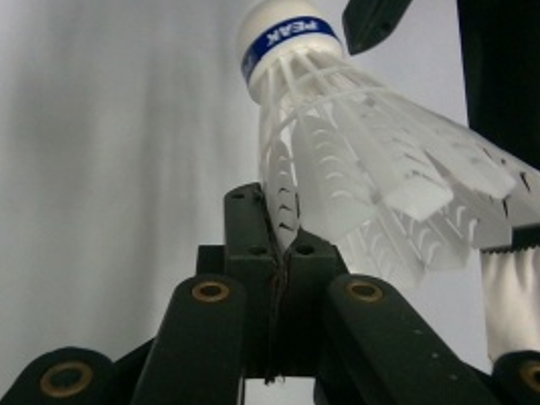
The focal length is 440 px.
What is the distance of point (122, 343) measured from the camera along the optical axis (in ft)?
0.614

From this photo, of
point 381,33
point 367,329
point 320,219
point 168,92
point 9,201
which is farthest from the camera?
point 168,92

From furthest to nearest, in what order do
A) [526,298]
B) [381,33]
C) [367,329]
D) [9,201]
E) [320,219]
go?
[526,298]
[9,201]
[381,33]
[320,219]
[367,329]

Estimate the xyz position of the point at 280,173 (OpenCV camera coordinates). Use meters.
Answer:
(0.002, -0.006, 0.097)

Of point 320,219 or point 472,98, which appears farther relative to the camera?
point 472,98

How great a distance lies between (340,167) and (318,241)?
16 millimetres

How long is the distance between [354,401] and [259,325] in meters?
0.022

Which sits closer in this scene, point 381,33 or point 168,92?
point 381,33

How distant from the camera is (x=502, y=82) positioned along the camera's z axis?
26.1 cm

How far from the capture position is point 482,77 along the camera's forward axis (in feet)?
0.880

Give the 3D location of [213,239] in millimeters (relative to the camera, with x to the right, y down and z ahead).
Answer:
(-27, 18, 205)

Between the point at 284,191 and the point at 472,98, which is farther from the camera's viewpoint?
the point at 472,98

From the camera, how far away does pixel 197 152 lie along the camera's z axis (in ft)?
0.694

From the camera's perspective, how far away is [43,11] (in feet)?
0.688

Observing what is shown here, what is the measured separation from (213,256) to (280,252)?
14 mm

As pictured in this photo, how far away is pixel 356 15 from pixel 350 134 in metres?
0.063

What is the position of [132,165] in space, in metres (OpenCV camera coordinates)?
(-0.066, -0.018, 0.204)

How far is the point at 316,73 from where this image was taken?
0.306ft

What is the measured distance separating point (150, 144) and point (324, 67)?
13.1 cm

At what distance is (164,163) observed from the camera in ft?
0.679

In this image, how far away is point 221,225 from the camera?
0.680ft

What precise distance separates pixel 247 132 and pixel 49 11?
11.8 centimetres

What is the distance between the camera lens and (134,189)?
20.2 cm
